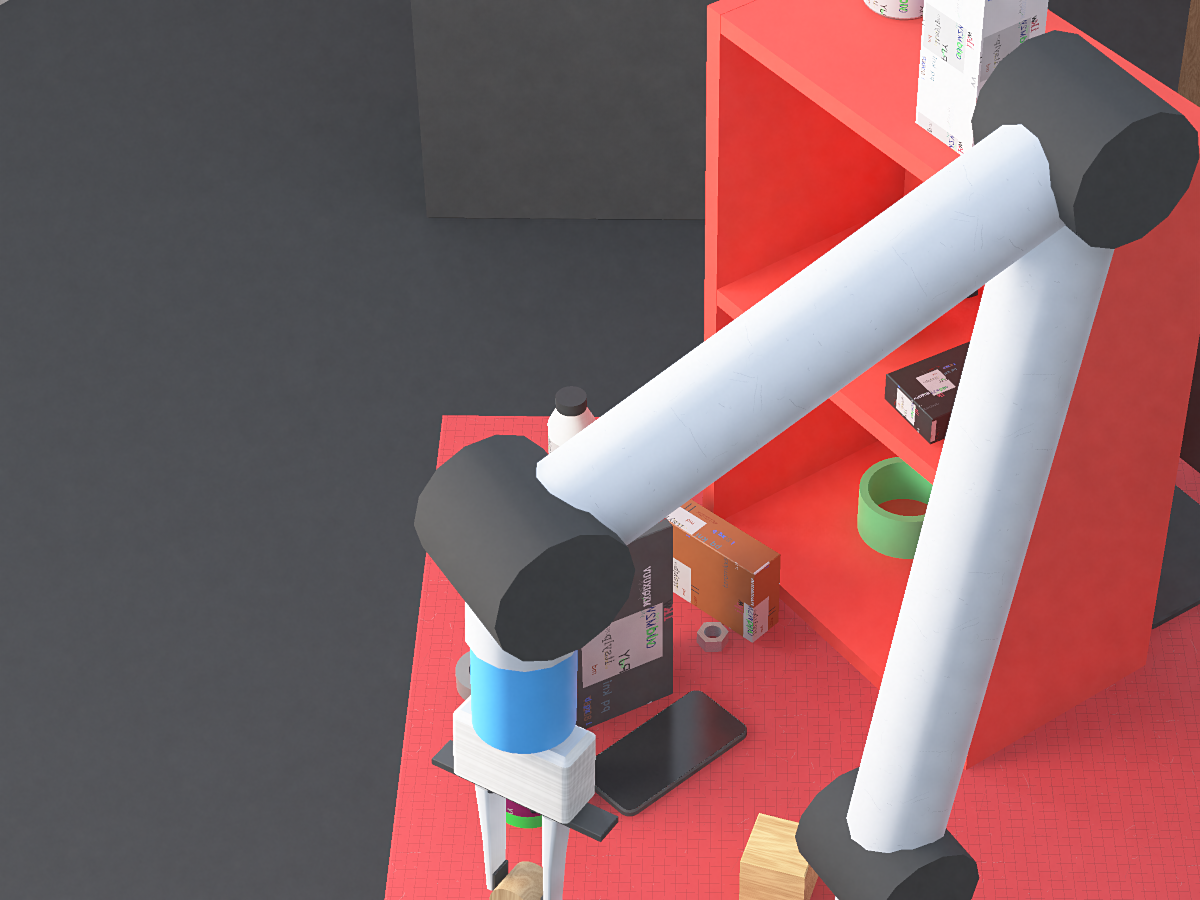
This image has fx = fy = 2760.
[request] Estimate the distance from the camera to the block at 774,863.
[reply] 2.30 m
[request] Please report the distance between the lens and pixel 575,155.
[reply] 4.28 m
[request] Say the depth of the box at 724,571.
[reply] 2.54 m
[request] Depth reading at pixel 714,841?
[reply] 2.39 m
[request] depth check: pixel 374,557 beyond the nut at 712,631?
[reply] Yep
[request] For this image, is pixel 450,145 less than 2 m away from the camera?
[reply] Nope
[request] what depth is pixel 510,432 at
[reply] 2.79 m
